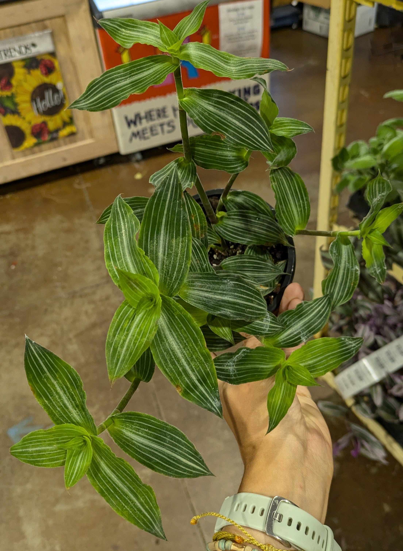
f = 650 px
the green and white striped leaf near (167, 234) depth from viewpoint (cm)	41.0
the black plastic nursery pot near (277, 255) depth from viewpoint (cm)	58.6
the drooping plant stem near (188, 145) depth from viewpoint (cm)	47.5
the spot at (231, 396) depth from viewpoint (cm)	60.5
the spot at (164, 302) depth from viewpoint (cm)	40.5
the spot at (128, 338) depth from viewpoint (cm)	39.4
